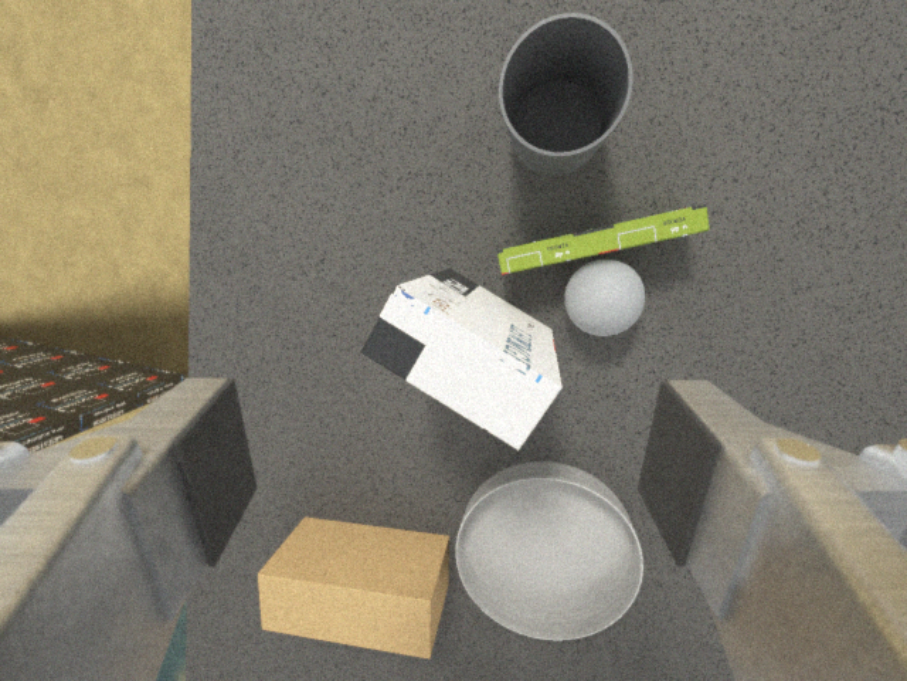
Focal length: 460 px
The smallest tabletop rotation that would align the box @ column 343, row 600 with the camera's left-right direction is 1 degree.
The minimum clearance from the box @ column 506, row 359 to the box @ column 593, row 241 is 0.6 in.
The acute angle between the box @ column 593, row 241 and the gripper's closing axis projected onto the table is 13 degrees.
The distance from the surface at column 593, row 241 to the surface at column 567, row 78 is 3.7 in.
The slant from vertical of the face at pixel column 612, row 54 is 0 degrees.
